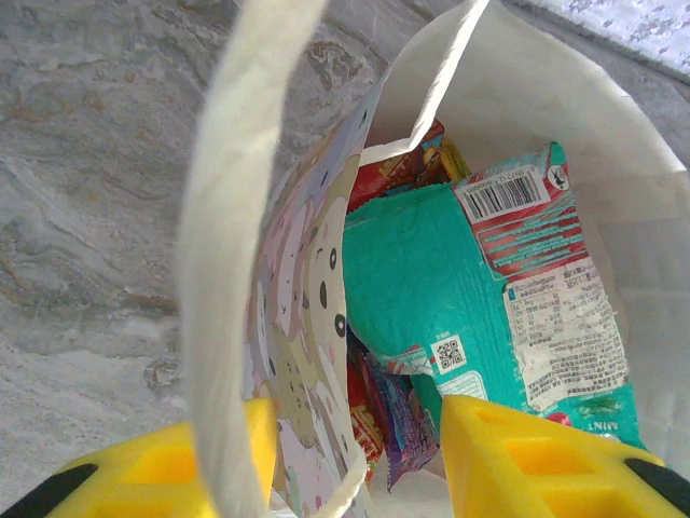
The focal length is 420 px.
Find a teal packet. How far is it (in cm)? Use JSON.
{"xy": [475, 294], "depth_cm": 16.5}
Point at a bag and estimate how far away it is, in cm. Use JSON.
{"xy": [521, 92], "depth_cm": 16.9}
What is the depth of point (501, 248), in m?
0.169
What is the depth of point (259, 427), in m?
0.079
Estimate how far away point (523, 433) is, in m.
0.070
